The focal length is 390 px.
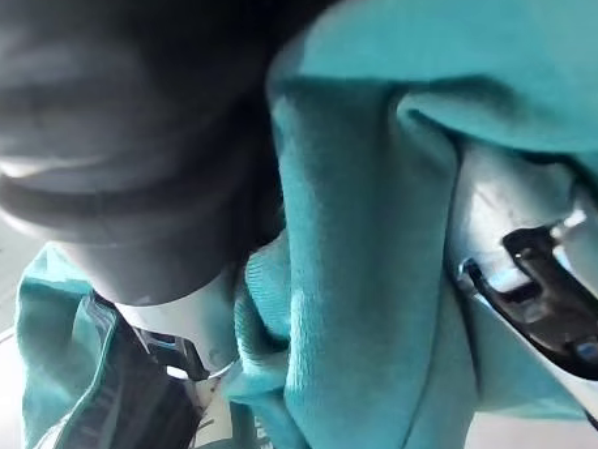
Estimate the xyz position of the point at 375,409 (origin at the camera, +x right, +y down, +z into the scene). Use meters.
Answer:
(0.014, 0.033, 0.069)

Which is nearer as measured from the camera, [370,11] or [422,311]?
[370,11]

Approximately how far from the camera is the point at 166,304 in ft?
0.23

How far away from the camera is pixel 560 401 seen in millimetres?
72

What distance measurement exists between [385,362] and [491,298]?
0.02m

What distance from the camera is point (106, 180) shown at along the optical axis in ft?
0.20

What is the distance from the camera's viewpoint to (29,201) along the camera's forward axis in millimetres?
60

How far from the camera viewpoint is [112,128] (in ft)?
0.17

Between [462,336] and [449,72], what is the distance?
0.149 ft

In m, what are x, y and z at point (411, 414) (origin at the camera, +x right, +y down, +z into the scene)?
(0.021, 0.035, 0.070)

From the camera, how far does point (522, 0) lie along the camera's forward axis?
0.05 m

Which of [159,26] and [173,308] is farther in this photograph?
[173,308]

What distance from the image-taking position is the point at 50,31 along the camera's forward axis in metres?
0.05

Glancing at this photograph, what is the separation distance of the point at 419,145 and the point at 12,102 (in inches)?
2.12

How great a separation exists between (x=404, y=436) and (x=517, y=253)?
40mm

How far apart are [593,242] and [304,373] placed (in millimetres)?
47

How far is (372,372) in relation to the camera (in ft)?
0.23

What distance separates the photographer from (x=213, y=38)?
5.5 centimetres

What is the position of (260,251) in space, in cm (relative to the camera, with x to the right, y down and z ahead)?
(-0.7, 0.5, 7.3)

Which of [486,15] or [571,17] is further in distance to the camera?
[571,17]
